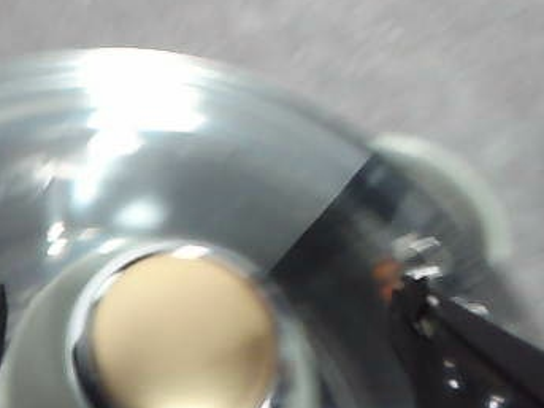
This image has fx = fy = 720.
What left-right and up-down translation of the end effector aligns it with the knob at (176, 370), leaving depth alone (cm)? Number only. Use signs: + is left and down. (0.5, 1.6)
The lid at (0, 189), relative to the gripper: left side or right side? left
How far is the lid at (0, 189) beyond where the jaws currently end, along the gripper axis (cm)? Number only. 10.3
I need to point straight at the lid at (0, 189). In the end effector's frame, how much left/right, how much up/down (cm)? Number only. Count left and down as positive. (6.5, 2.1)
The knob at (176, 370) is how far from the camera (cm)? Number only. 14.0
